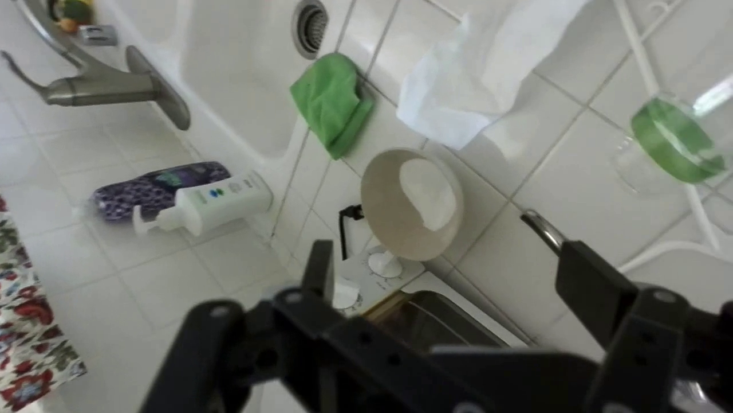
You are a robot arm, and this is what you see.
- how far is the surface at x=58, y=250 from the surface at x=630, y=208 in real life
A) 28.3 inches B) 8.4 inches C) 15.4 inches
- A
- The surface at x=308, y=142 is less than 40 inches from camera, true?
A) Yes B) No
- A
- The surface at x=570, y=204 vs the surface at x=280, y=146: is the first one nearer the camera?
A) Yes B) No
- A
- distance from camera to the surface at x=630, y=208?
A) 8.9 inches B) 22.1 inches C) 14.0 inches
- C
